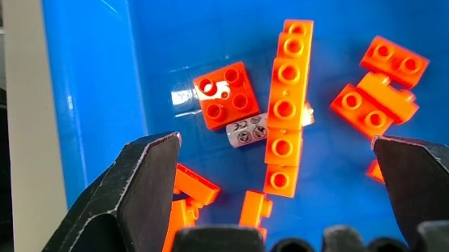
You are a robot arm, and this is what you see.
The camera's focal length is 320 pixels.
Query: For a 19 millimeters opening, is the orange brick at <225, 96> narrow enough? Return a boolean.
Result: False
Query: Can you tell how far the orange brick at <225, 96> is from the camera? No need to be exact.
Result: 0.18 meters.
